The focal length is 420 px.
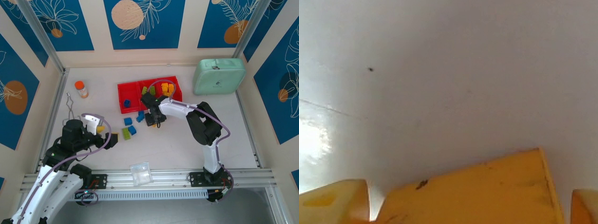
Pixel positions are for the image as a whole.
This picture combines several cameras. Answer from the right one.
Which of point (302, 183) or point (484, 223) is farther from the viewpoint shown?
point (302, 183)

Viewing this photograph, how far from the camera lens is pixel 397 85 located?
9.5cm

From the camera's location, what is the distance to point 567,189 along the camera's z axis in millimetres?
103

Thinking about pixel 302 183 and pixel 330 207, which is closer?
pixel 330 207

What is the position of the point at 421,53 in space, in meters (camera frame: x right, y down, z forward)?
(-0.006, -0.013, 0.091)

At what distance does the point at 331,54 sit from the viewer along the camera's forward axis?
9.3 centimetres

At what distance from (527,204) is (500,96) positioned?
1.00 inches

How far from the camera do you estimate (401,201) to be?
9.9cm

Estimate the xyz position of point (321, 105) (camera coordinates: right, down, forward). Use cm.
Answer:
(-2.9, -0.2, 9.8)

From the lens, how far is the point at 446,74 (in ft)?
0.305

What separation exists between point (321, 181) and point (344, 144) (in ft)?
0.039

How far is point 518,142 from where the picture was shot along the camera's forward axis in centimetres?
9.9

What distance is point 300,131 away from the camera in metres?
0.101

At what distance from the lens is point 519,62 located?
0.298 feet

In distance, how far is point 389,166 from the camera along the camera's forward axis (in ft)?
0.339

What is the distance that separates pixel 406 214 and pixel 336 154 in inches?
0.94

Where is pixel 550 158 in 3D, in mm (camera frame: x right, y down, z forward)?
(24, 11, 100)
